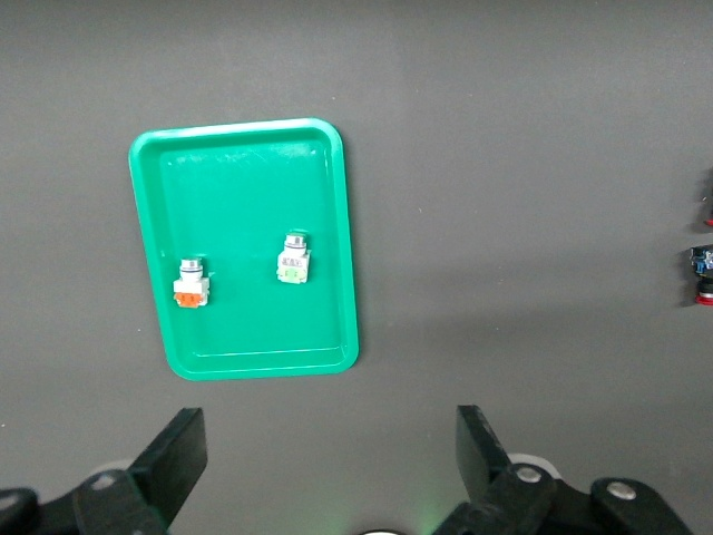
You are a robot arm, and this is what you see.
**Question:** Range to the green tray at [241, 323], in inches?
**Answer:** About 23.9 in.

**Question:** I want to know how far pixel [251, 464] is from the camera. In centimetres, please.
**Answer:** About 66.1 cm.

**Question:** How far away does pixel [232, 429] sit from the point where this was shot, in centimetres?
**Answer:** About 64.8 cm.

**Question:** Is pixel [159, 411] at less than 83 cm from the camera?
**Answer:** Yes.

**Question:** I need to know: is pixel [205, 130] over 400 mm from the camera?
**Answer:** Yes.

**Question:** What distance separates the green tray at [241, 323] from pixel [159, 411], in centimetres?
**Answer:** About 19.5 cm.

